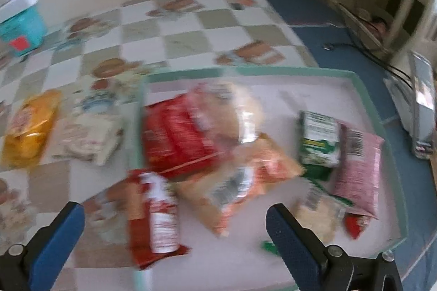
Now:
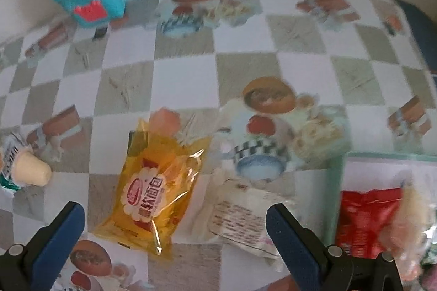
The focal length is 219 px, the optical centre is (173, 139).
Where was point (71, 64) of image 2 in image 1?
[6, 78]
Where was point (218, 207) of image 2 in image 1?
[64, 129]
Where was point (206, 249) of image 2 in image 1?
[61, 164]
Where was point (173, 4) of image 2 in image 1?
[69, 33]
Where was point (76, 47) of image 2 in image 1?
[10, 68]
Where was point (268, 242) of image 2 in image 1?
[92, 142]
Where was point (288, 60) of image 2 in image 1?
[128, 46]
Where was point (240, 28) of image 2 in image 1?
[102, 37]
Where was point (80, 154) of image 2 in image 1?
[2, 126]
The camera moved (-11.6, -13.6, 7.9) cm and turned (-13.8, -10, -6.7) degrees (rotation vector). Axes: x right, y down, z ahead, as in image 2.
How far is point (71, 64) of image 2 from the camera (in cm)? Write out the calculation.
Match in image 1: (6, 78)
Lens distortion: too large to triangulate
Depth ≈ 25.8 cm
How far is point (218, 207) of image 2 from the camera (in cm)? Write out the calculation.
Match in image 1: (64, 129)
Lens distortion: too large to triangulate
Depth ≈ 16.6 cm
